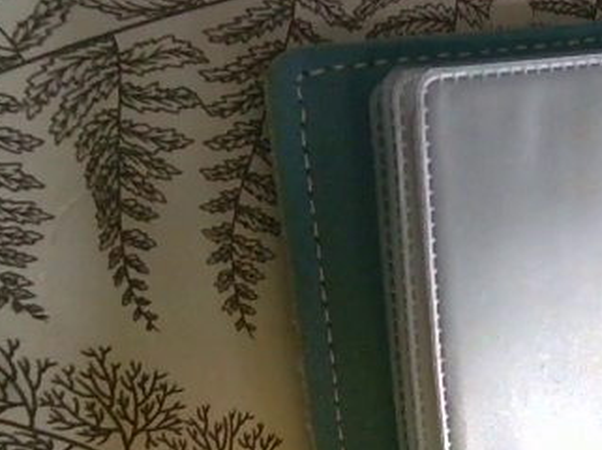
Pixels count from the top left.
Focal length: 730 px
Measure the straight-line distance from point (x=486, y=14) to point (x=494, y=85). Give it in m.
0.017 metres
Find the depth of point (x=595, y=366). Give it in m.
0.107 metres
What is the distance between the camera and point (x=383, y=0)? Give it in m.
0.099 metres
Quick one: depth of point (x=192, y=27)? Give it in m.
0.092 metres
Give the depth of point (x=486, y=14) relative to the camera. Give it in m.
0.104 metres
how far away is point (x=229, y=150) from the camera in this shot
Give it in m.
0.096 metres
